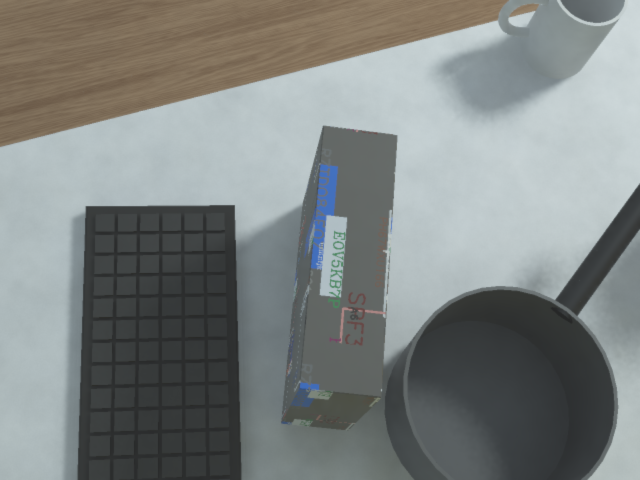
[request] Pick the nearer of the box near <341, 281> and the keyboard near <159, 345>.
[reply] The box.
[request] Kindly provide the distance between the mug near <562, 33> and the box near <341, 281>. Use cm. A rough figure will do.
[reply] About 36 centimeters.
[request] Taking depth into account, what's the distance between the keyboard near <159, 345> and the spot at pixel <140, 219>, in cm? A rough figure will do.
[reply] About 11 centimeters.
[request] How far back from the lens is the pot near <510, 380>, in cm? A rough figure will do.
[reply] About 82 centimeters.
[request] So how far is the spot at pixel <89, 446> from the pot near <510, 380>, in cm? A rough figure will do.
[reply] About 36 centimeters.
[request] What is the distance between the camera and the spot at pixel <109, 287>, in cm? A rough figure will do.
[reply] About 79 centimeters.
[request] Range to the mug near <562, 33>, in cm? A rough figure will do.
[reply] About 86 centimeters.
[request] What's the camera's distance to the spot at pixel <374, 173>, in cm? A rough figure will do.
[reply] About 70 centimeters.
